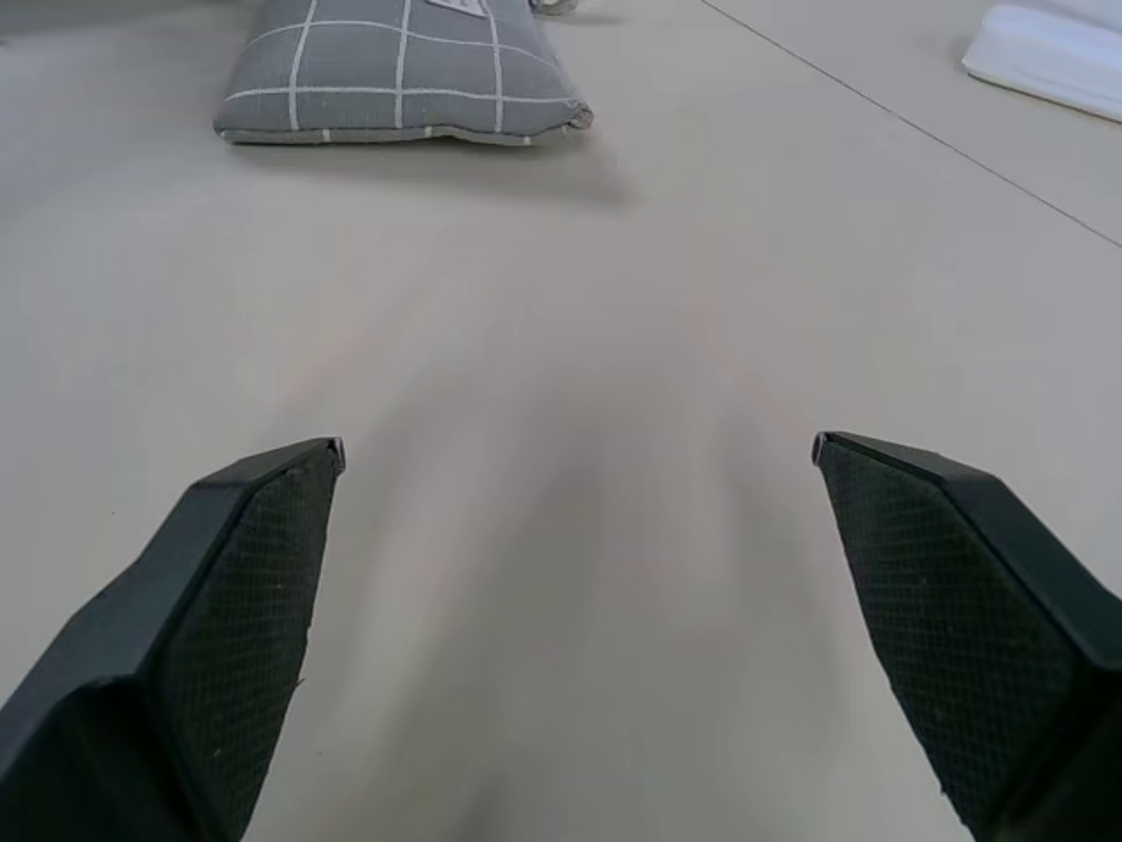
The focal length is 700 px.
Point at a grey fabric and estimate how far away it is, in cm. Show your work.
Location: (333, 71)
Edges: (235, 72), (563, 72)
Apparent span = 563 − 235 = 328 px
True span ≈ 10.7 cm
Depth = focal length × true span / apparent span = 700 × 10.7 / 328 = 22.8 cm
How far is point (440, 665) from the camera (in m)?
0.122
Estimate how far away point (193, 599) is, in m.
0.061
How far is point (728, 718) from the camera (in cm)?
12.0
